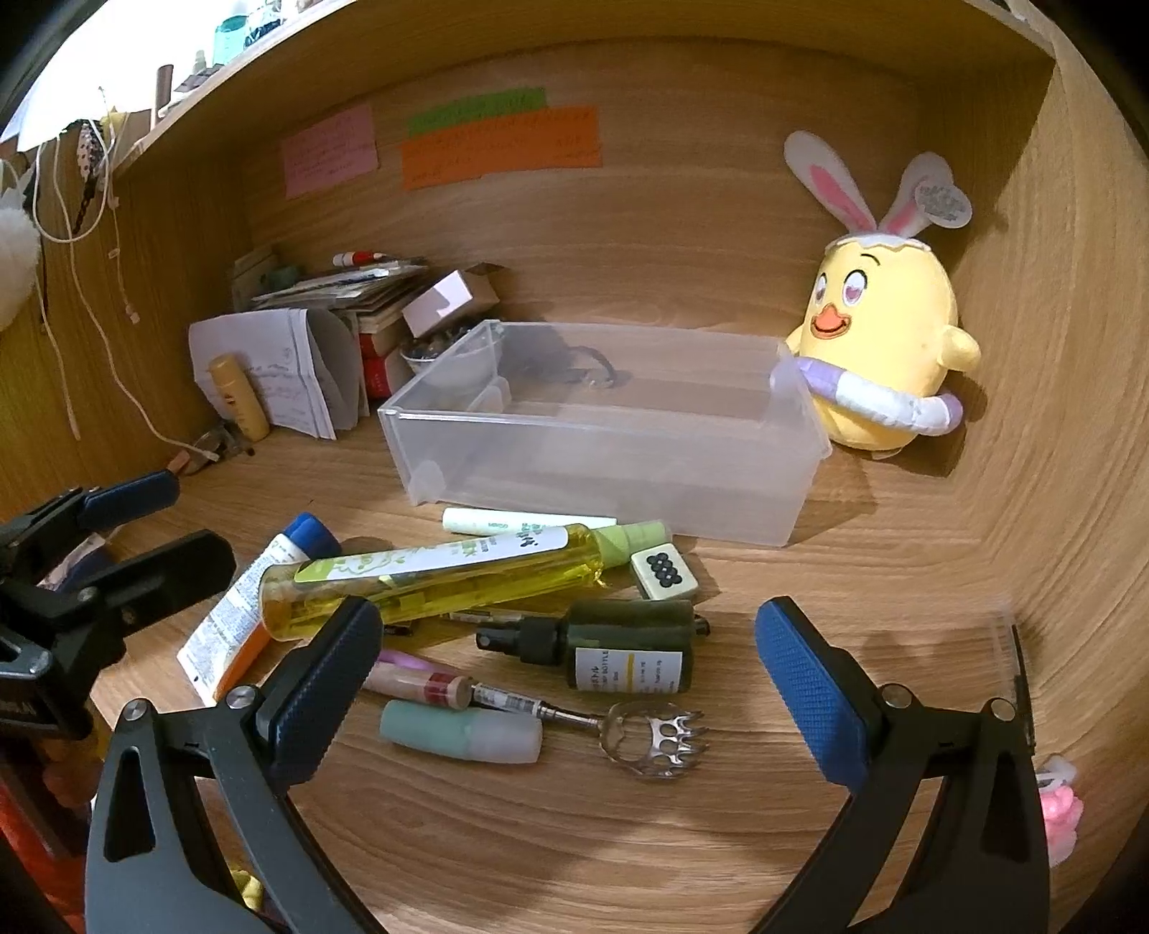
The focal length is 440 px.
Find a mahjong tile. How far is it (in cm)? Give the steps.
Location: (665, 572)
Edge pixels: (637, 586), (688, 566)
Apparent size = √((688 − 637)² + (586 − 566)²) = 55 px
Real size ≈ 2.9 cm
Distance = focal length × real size / apparent size = 440 × 2.9 / 55 = 23.2 cm
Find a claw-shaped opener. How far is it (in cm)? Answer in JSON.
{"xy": [658, 741], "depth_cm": 16.1}
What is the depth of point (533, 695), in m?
0.186
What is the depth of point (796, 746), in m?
0.149
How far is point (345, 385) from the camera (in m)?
0.376
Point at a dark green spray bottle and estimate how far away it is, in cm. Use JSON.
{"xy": [625, 647], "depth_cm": 16.4}
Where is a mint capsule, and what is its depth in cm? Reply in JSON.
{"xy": [460, 730], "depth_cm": 15.8}
